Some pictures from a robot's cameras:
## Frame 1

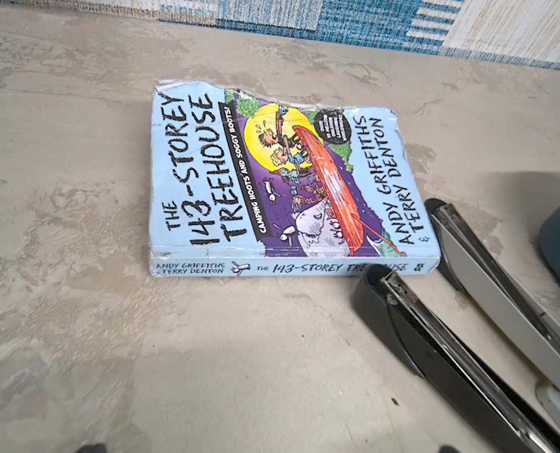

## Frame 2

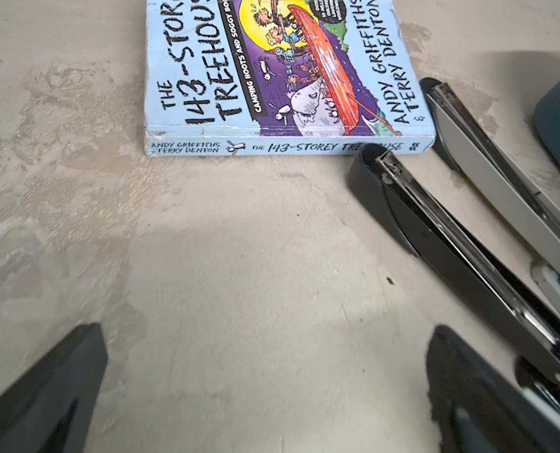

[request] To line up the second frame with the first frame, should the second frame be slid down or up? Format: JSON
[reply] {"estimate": "down"}
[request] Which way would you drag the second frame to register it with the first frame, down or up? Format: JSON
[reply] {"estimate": "down"}
